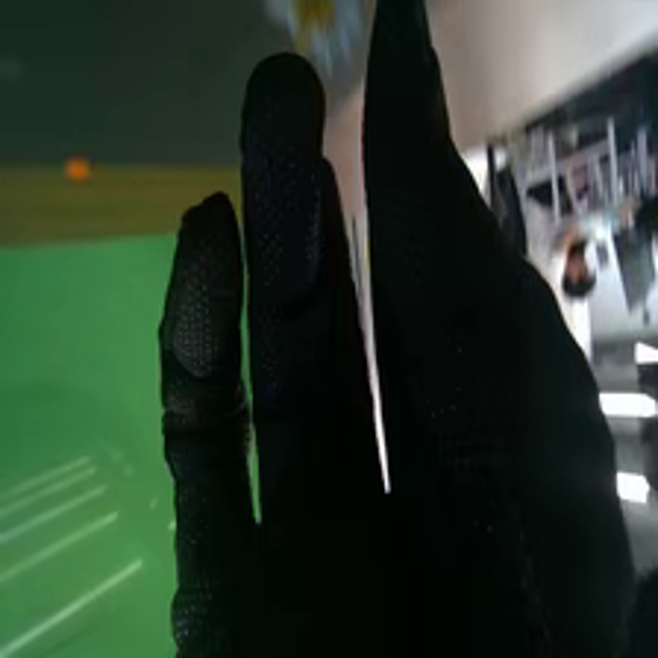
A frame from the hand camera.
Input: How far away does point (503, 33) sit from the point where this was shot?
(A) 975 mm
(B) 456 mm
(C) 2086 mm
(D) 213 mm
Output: D
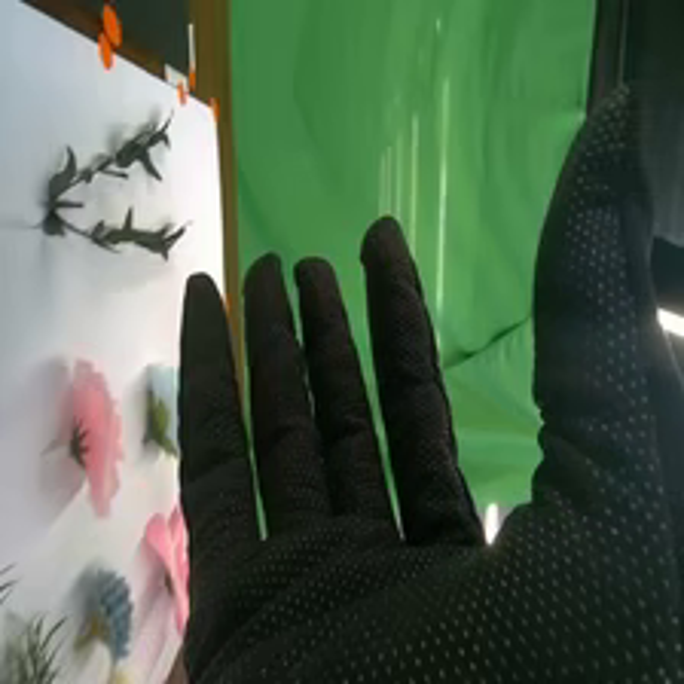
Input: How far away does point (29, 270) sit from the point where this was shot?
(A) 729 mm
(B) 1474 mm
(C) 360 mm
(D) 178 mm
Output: D
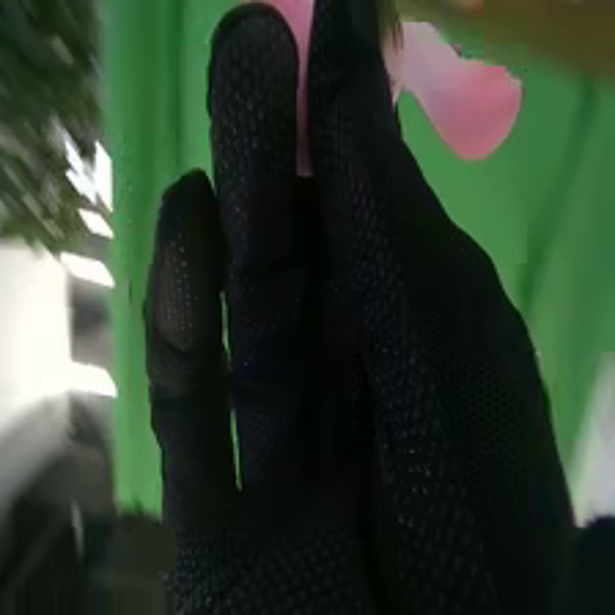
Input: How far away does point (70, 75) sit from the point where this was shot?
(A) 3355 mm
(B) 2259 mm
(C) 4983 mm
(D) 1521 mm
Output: B
